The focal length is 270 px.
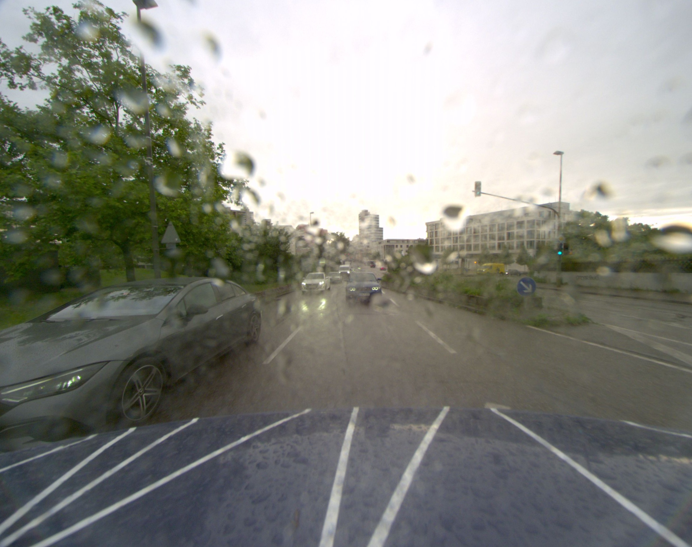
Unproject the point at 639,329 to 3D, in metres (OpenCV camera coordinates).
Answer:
(7.32, 1.39, 6.37)

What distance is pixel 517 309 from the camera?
781cm

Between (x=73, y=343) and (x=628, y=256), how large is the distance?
85.3 ft

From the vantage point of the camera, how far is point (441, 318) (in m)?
8.62

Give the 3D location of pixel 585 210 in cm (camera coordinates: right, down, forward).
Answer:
(4071, -1067, 4381)

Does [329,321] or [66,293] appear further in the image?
[66,293]

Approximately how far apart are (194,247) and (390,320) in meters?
10.7

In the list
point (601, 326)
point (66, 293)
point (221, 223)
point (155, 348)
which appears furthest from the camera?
point (66, 293)

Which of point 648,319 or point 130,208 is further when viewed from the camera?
point 130,208

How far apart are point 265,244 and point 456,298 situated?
18.0m

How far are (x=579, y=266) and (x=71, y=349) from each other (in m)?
25.0

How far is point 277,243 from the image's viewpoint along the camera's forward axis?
2429 centimetres

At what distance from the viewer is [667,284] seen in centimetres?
1257

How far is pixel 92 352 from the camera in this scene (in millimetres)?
2795

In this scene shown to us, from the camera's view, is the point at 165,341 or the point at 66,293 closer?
the point at 165,341

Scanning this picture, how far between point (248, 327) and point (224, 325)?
3.63 ft

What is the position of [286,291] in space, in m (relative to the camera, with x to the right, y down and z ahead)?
(-4.32, 1.31, 19.86)

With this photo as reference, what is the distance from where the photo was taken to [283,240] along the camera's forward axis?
2439 cm

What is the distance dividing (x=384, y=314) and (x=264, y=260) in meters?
16.3

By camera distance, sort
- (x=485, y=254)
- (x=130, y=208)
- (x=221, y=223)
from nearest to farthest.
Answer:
(x=130, y=208) < (x=221, y=223) < (x=485, y=254)

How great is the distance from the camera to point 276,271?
2391 cm

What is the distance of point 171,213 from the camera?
11341 mm

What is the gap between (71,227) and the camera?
10.7m
